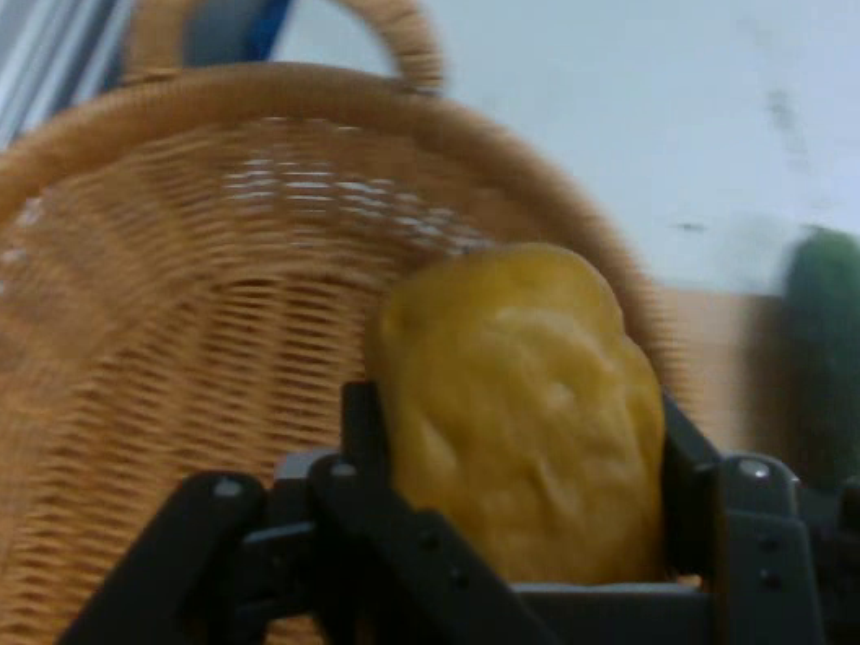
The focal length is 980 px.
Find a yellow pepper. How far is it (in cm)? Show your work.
Pixel: (518, 391)
Opposite edges: (391, 446), (660, 399)
Size in pixels = √((660 − 391)² + (446 − 399)²) = 273 px
True size ≈ 4.3 cm
Distance = focal length × true size / size in pixels = 980 × 4.3 / 273 = 15.4 cm
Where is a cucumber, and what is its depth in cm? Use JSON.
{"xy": [821, 298], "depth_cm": 31.8}
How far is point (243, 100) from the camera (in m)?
0.327
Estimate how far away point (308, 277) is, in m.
0.351
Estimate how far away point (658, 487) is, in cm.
14.9
